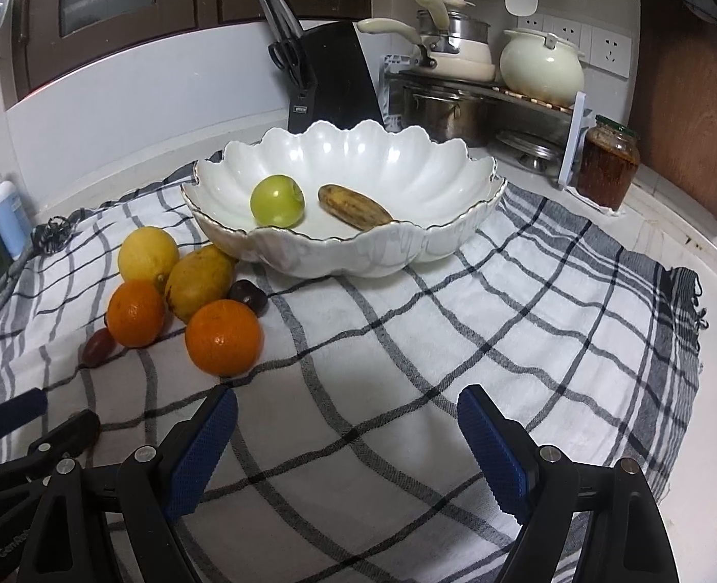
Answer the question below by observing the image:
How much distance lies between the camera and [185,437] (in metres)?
0.072

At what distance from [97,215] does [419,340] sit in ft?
1.513

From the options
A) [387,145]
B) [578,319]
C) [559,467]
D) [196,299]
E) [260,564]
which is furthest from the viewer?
[387,145]

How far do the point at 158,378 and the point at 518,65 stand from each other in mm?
628

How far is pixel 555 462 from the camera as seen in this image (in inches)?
2.44

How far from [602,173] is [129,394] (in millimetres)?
617

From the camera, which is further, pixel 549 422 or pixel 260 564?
pixel 549 422

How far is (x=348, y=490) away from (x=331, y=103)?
0.524m

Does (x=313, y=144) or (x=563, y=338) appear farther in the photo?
(x=313, y=144)

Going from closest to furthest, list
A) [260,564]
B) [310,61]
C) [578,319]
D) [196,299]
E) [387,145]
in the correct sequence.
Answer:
[260,564], [196,299], [578,319], [387,145], [310,61]

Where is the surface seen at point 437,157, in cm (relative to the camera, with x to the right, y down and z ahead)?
(9.1, -15.3, 33.2)

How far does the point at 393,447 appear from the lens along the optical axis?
0.144 metres

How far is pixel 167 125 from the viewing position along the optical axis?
412 millimetres

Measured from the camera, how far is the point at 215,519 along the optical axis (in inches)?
4.31

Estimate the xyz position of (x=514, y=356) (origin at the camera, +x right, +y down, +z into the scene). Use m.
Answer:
(0.102, 0.042, 0.186)

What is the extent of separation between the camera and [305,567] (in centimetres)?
9.8

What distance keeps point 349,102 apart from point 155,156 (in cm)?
34.4

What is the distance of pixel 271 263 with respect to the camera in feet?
0.632

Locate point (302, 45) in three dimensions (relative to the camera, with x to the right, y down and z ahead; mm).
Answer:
(-80, -372, 365)

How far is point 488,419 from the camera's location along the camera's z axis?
0.279 feet

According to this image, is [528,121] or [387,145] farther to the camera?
[528,121]

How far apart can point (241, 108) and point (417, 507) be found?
61.2 cm

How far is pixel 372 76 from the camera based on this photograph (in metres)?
0.531
